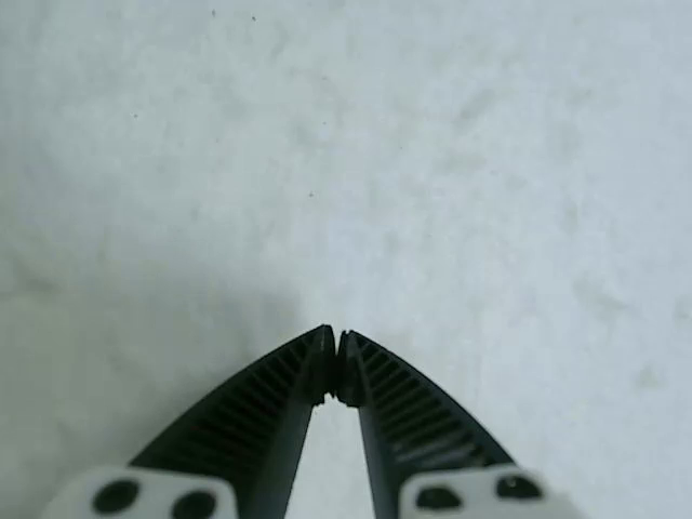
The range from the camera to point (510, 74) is 8 inches.
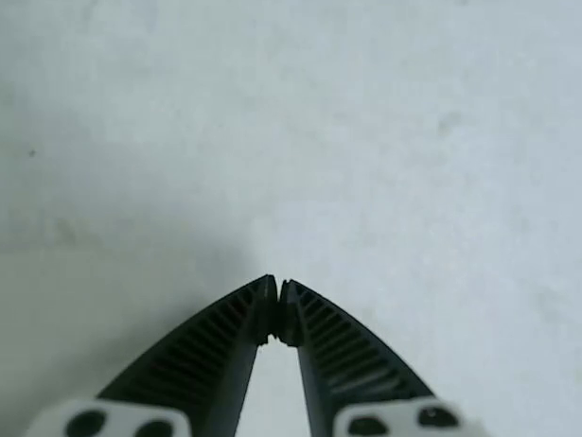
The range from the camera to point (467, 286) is 8 inches.
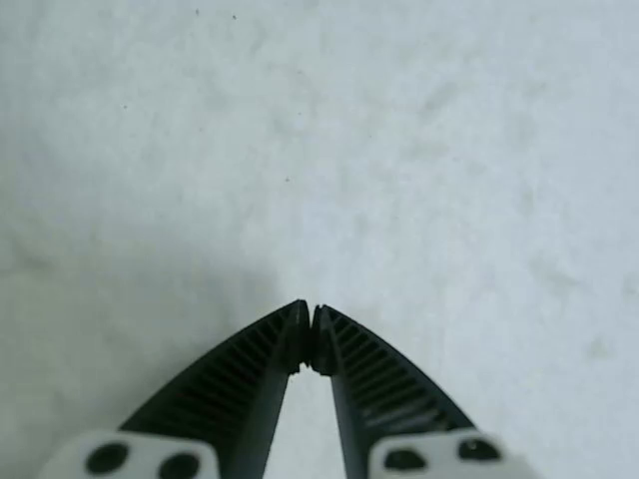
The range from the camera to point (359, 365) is 4 inches.
